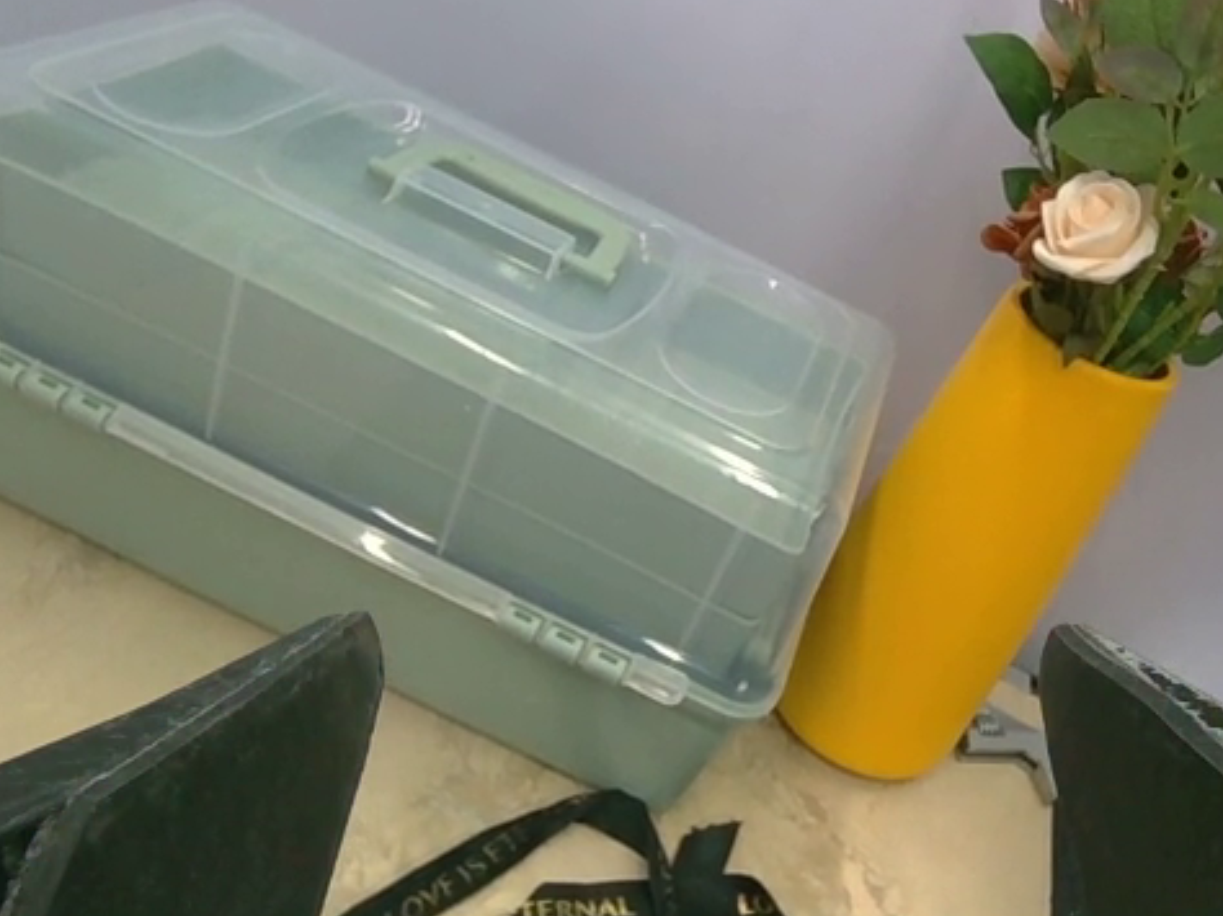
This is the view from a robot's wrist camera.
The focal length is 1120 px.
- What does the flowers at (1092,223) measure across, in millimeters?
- Approx. 44 mm.
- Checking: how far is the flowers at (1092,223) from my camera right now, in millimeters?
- Approx. 413 mm.
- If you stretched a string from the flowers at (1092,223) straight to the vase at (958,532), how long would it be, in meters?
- Approx. 0.178 m.
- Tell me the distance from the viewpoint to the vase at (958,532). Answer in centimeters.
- Approx. 53.9 cm.
